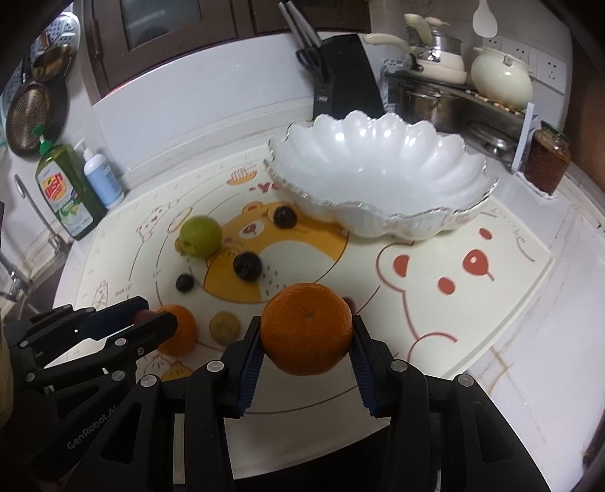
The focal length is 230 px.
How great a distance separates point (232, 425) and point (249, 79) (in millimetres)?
611

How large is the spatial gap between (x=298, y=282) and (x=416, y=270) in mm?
117

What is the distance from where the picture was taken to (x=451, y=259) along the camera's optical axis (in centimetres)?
21.5

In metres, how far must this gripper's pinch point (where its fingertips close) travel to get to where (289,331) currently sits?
0.04

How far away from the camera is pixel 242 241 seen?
264mm

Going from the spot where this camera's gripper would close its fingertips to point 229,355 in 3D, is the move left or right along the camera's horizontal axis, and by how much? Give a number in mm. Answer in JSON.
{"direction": "left", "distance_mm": 33}

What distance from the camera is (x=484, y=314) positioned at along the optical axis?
6.65 inches

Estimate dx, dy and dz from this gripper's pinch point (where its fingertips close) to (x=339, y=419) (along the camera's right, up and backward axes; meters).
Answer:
(0.023, -0.078, -0.009)

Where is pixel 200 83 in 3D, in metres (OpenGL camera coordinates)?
(-0.232, 0.391, -0.366)

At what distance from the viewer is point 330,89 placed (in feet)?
1.32

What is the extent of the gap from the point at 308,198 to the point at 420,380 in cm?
16.2

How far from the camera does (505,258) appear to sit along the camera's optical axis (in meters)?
0.20

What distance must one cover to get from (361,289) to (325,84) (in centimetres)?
45.9

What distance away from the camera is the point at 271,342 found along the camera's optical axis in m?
0.10

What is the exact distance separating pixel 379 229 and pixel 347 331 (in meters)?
0.12

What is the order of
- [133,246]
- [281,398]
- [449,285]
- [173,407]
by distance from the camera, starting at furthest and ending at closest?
[133,246]
[449,285]
[281,398]
[173,407]

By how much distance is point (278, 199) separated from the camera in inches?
12.15

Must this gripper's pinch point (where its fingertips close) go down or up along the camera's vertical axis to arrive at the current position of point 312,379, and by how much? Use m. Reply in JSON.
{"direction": "down", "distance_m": 0.053}

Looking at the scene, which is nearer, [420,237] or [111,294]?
[420,237]

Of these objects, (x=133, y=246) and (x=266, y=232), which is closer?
(x=266, y=232)

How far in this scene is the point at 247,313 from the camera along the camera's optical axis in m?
0.20

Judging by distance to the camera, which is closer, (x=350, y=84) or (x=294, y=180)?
(x=294, y=180)

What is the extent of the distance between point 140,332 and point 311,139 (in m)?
0.34

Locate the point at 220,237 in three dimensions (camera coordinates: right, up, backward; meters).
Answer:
(-0.093, 0.025, -0.242)

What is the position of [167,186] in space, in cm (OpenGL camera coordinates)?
(-28.1, 15.1, -39.8)

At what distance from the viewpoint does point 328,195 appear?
286mm

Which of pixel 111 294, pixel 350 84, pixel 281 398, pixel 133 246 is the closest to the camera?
pixel 281 398
